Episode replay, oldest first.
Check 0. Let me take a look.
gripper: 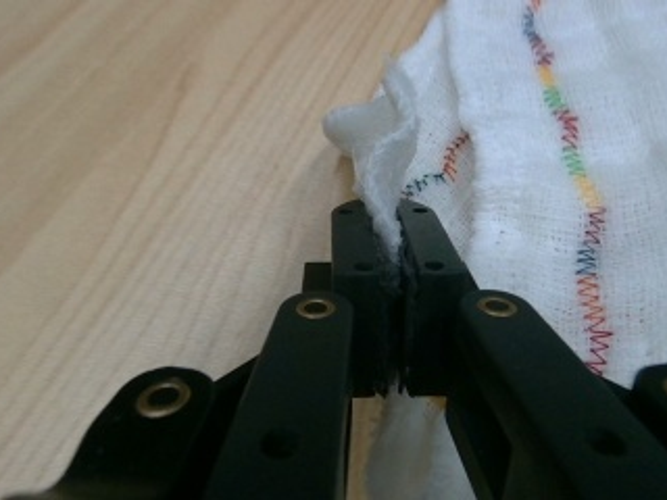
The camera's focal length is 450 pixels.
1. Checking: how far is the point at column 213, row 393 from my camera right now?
The point at column 213, row 393 sits about 63 millimeters away.
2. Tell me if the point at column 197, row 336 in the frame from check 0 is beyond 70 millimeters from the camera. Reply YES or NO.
YES
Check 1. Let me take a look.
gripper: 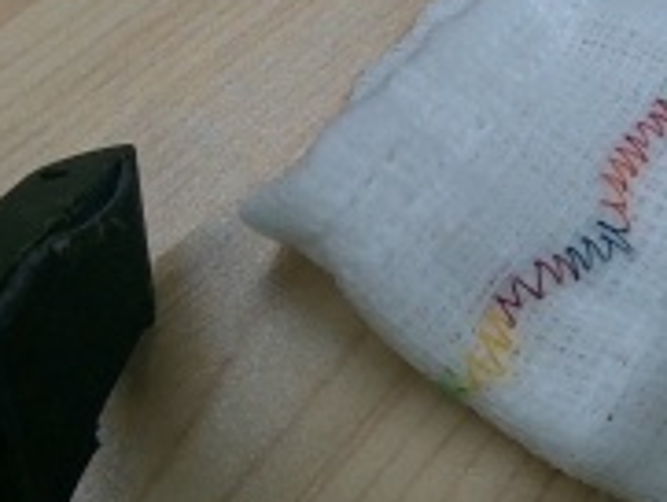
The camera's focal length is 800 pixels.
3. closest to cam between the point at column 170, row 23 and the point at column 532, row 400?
Going with the point at column 532, row 400.
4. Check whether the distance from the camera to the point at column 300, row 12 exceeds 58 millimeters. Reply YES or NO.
YES
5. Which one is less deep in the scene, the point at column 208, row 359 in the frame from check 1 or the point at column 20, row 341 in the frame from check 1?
It looks like the point at column 20, row 341 in the frame from check 1 is nearer.
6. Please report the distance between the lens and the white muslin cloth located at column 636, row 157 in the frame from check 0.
The white muslin cloth located at column 636, row 157 in the frame from check 0 sits about 116 millimeters away.
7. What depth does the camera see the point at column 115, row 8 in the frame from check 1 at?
The depth is 121 millimeters.
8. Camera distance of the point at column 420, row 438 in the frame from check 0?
Maybe 90 millimeters.
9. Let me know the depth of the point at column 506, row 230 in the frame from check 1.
It's 82 millimeters away.
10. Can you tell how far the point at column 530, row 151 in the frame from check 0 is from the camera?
Looks like 120 millimeters.
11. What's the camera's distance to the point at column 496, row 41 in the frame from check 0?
Its depth is about 146 millimeters.
